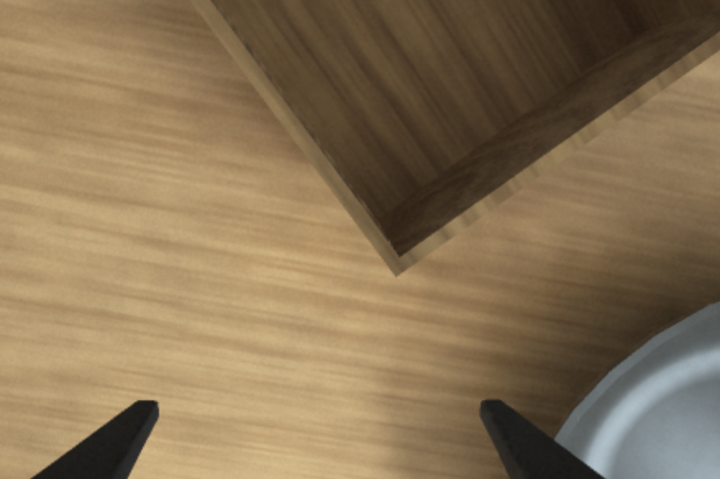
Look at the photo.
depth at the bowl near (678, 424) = 15.9 centimeters
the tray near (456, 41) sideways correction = Right 4.0 centimeters
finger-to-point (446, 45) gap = 10.5 centimeters
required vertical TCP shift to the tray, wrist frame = Up 8.8 centimeters
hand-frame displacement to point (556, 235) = Right 7.6 centimeters, up 3.0 centimeters, forward 4.5 centimeters
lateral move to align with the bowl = Right 12.4 centimeters
